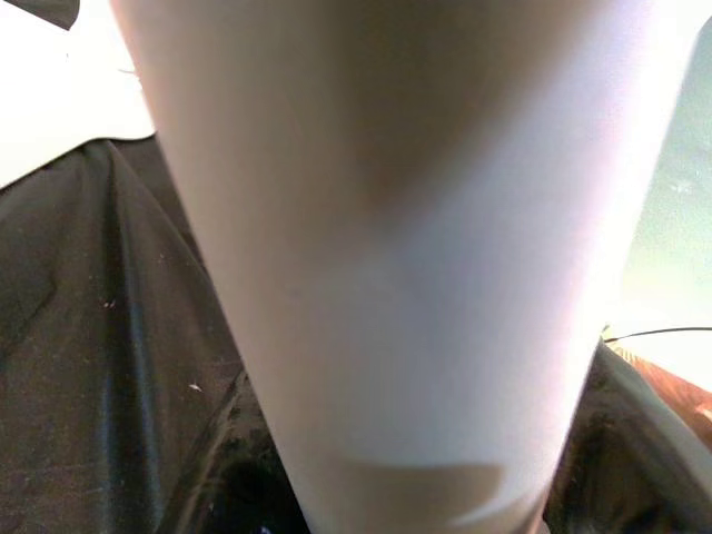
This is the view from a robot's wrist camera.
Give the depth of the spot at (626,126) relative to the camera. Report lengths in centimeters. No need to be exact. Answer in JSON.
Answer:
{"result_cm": 5}
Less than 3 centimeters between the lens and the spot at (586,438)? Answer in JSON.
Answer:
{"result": false}
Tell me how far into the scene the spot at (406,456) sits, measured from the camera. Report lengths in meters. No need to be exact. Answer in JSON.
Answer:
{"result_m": 0.06}
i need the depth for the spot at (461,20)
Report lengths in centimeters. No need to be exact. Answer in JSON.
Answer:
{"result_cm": 4}
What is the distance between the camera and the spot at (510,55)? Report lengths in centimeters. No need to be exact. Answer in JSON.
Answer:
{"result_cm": 4}
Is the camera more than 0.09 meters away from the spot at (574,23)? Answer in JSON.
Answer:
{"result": false}
